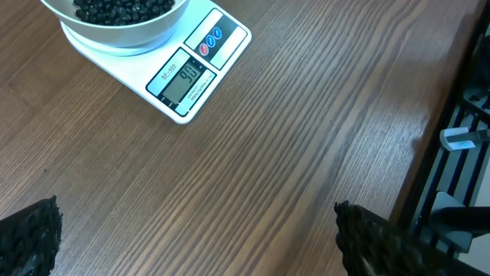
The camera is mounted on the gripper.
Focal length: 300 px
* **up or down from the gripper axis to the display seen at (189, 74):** down
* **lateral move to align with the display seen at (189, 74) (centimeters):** 1.8 to the left
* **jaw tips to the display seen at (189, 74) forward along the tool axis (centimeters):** 25.6
